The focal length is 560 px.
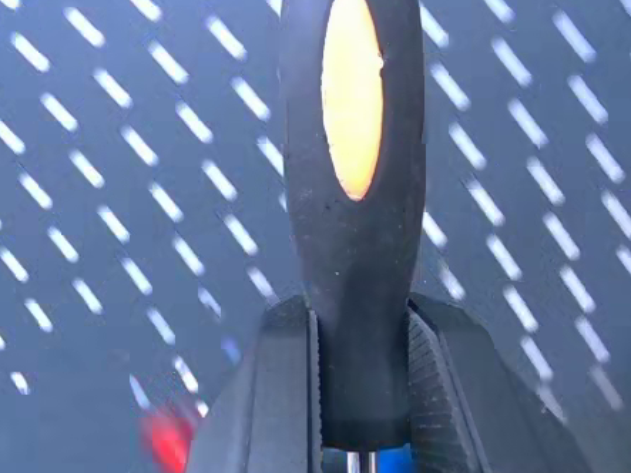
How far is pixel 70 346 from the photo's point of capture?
0.573 feet

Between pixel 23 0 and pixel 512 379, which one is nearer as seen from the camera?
pixel 512 379

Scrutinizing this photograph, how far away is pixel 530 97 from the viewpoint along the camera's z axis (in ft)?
0.53

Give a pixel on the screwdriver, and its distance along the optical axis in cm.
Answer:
[352, 173], 8.0 cm

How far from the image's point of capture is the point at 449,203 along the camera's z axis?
164mm

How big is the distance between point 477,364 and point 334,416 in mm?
25

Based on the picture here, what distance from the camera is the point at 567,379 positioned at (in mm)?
167

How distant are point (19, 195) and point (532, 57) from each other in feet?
0.52

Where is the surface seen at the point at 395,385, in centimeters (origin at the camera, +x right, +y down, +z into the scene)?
(1.2, 2.3, 8.6)

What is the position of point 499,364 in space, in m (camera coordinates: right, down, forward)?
(0.025, 0.017, 0.075)

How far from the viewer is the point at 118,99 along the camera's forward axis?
168mm

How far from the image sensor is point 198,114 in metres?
0.17

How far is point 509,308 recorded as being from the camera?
0.544 ft

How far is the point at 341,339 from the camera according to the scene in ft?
0.28

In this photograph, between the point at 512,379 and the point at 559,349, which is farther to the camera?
the point at 559,349

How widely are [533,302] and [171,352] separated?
11.1 centimetres

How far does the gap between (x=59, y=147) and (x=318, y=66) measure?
119mm
